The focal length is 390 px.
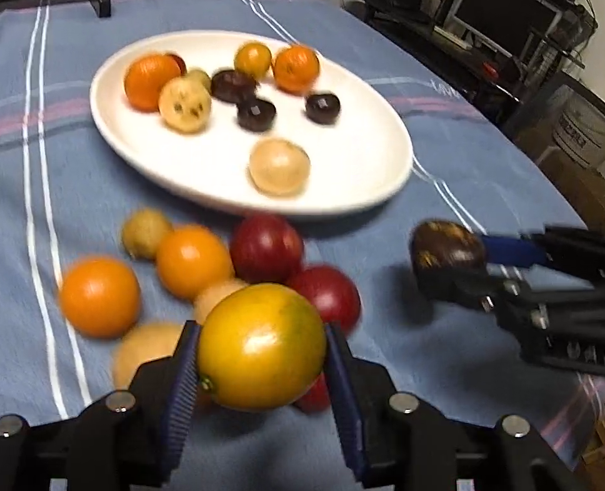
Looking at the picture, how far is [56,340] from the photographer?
15.0 cm

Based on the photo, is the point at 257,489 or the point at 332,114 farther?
the point at 332,114

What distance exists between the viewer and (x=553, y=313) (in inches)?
4.73

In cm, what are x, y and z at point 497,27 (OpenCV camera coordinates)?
(79.9, -84.0, 120.1)

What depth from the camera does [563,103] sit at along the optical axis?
3.574ft

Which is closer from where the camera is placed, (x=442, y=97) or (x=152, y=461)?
(x=152, y=461)

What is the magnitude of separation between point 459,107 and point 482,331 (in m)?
0.340

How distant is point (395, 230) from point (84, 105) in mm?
260

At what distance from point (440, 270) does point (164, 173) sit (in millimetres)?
149

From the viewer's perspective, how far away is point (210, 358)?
9.6 centimetres

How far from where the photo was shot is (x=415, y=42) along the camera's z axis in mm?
1108

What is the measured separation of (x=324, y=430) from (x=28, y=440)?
0.136 m

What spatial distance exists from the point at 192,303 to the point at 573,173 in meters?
1.294

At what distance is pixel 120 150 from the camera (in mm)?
195

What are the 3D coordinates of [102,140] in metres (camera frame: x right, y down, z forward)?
(-0.141, -0.075, 0.238)

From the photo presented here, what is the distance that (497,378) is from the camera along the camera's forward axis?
21.1 centimetres

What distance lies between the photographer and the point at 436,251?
0.183m

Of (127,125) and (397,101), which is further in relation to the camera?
(397,101)

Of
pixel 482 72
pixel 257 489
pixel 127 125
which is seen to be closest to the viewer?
pixel 257 489

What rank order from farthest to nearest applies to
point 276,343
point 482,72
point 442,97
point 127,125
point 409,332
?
point 482,72 > point 442,97 > point 127,125 > point 409,332 > point 276,343

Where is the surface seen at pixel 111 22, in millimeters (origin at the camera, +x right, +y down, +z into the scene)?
(-238, -287, 386)

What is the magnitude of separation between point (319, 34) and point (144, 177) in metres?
0.369

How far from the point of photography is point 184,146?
0.835 ft
